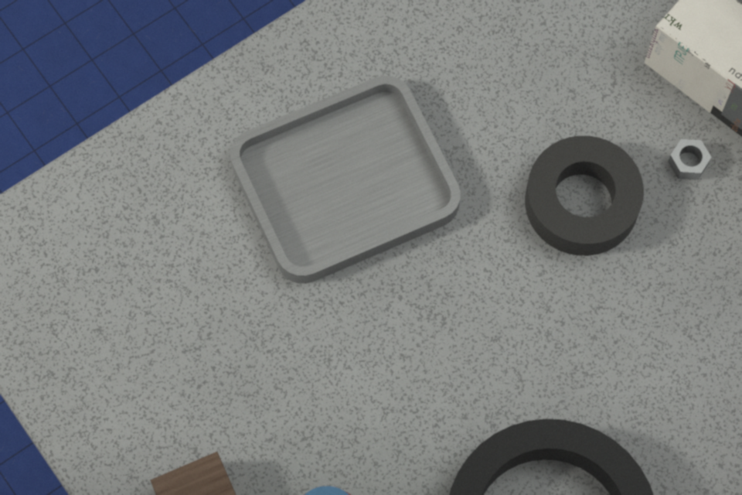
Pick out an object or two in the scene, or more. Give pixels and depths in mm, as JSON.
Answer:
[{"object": "tray", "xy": [345, 179], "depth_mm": 1109}]

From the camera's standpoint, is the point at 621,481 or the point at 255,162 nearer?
the point at 621,481

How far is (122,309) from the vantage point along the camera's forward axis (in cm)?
108.6

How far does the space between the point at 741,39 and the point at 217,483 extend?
0.364 metres

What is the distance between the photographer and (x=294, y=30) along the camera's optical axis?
114.3 cm

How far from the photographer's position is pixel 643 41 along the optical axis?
1142 mm

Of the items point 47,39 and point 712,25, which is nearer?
point 712,25

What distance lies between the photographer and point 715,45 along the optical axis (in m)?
1.089

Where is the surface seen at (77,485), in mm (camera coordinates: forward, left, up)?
(1053, 151, -122)

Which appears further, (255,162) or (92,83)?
(92,83)

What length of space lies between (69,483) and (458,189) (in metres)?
0.257

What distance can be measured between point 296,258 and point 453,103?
0.413 feet

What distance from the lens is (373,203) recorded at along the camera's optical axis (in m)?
1.104

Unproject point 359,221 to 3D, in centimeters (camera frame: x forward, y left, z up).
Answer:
(110.1, 0.6, 1.4)

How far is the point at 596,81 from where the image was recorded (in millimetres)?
1134

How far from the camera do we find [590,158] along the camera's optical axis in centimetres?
109.7

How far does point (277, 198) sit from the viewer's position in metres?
1.105

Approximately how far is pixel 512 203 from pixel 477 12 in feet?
0.381
